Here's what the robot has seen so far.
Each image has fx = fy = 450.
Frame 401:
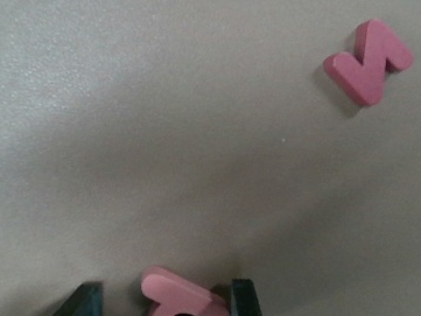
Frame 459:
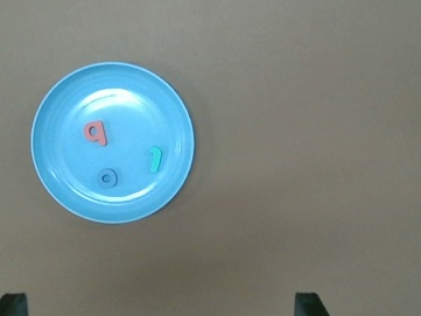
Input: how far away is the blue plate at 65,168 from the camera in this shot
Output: Around 55.9 cm
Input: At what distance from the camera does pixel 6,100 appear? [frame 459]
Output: Around 54.8 cm
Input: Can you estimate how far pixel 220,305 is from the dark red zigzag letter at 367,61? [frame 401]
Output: Around 9.9 cm
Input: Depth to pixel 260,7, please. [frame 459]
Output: Around 56.3 cm
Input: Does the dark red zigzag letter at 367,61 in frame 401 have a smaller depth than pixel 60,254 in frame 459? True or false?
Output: True
